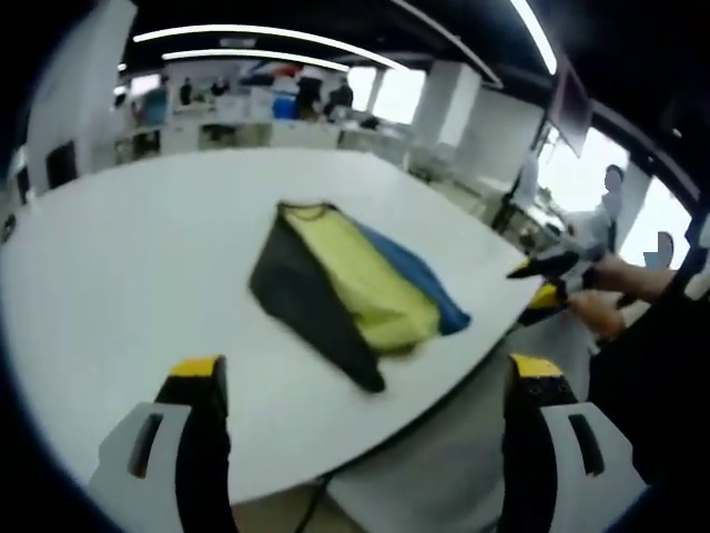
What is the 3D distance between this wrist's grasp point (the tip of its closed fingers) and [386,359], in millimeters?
208

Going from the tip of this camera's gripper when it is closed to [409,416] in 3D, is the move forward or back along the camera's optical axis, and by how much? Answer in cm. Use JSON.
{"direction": "forward", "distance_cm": 11.9}

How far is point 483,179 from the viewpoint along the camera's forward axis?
226.9 cm

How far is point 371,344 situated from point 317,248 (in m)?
0.216

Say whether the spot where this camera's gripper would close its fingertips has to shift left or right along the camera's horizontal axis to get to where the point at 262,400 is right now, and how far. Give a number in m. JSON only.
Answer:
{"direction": "left", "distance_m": 0.113}

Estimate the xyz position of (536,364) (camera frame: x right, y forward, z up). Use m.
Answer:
(0.080, 0.080, -0.049)

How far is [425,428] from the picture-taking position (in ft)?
0.806

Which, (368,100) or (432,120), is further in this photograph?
(368,100)

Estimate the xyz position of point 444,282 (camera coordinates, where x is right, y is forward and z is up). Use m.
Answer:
(0.174, 0.491, -0.049)

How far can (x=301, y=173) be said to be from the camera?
79.3 cm

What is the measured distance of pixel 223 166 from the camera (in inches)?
27.66

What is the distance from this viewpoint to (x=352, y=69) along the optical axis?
15.347 ft

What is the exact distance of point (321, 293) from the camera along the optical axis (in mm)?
353

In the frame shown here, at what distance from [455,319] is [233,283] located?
0.378 m

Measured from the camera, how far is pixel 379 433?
21.9 centimetres

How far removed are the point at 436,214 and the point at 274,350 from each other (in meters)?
0.711

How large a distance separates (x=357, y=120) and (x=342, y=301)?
346.0 centimetres

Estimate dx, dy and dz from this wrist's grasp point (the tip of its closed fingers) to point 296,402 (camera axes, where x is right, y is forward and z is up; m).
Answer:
(-0.075, 0.103, -0.113)

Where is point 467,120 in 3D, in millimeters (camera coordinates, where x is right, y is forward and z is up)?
(2213, 4062, 2987)

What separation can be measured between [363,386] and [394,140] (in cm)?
283.4

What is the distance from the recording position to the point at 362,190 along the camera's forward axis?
79.9cm

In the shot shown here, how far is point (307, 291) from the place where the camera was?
352 millimetres

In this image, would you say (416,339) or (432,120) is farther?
(432,120)

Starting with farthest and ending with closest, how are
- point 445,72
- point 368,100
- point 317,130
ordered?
point 368,100 → point 445,72 → point 317,130

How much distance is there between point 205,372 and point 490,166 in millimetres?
5188

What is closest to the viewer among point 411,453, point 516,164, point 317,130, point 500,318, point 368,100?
point 411,453
